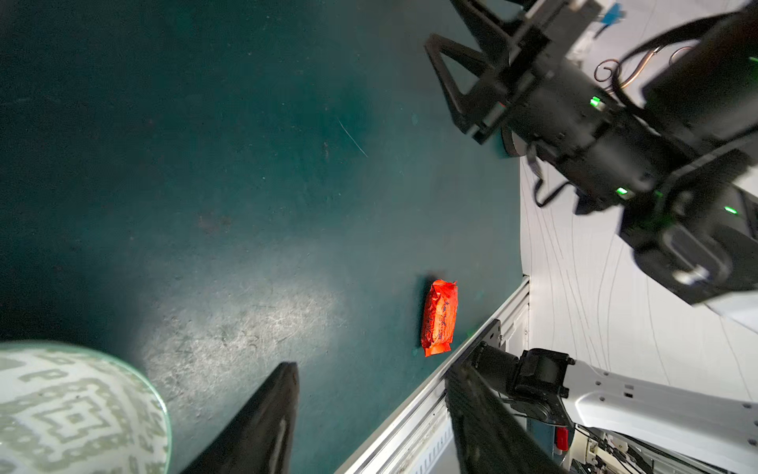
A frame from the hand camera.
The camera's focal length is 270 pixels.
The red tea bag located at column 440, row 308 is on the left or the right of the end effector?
Right
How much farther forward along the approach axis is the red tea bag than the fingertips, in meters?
0.201 m
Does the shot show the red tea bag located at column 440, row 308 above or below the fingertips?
Above
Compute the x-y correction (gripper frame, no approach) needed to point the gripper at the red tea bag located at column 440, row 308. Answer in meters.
Right by 0.085 m, down by 0.152 m
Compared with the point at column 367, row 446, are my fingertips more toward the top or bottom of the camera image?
Top
